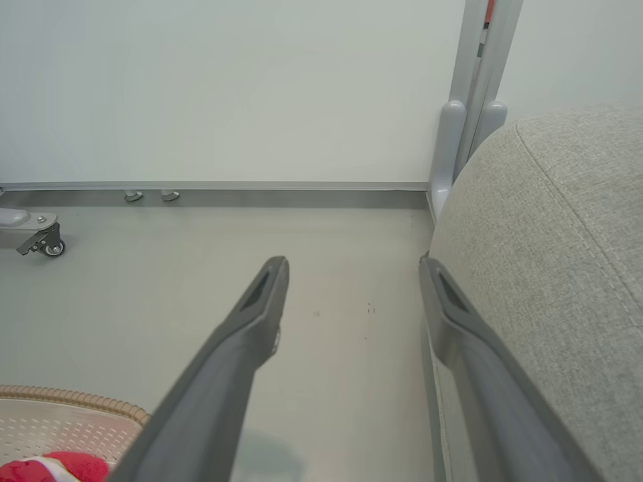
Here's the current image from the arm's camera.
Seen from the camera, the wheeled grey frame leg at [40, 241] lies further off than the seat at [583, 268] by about 453 millimeters.
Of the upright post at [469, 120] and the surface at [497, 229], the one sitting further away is the upright post at [469, 120].
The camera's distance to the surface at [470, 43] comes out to 445 millimeters.
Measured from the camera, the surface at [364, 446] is 362 millimeters away.
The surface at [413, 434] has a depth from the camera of 365 millimeters.
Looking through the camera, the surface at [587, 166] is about 179 millimeters away.
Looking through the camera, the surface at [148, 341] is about 486 millimeters away.
